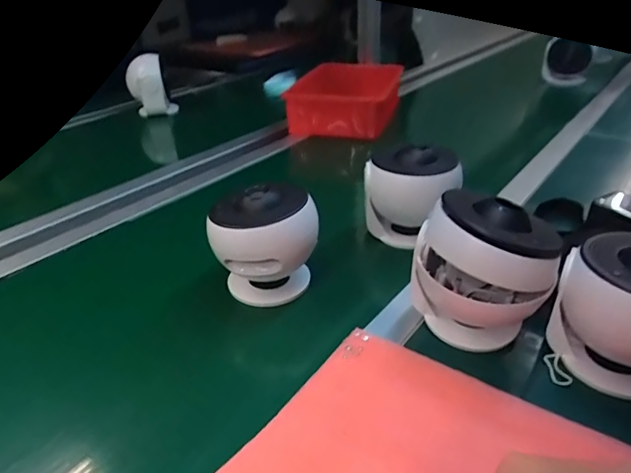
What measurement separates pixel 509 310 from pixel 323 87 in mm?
905

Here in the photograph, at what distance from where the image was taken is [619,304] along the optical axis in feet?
1.154

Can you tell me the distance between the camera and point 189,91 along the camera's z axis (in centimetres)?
139.5

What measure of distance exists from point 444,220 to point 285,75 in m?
2.457

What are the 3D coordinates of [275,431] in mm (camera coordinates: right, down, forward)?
(-31, 149, 361)

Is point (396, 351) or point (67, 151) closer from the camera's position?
point (396, 351)

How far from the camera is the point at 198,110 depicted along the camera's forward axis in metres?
1.384

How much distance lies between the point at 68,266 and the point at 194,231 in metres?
0.187

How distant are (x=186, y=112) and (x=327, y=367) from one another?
1132mm

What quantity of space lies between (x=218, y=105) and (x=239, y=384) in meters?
1.027

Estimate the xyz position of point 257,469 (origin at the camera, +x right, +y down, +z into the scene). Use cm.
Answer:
(-4.1, 16.5, 33.3)

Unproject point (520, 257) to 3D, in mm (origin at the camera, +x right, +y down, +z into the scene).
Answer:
(154, 16, 355)

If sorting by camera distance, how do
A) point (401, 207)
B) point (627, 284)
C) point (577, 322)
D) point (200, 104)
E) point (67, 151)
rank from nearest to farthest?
point (627, 284)
point (577, 322)
point (401, 207)
point (67, 151)
point (200, 104)

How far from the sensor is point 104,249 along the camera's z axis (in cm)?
60.0

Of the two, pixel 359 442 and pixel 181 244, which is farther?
pixel 181 244

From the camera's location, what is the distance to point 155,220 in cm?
57.9

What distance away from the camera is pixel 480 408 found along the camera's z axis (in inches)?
14.53

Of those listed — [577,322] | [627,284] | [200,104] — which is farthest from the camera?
[200,104]

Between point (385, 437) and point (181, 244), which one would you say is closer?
point (385, 437)

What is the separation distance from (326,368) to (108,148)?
1008 millimetres

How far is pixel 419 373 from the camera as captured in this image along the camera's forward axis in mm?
399

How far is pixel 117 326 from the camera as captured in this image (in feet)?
2.030

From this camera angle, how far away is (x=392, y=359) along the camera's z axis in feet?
1.347
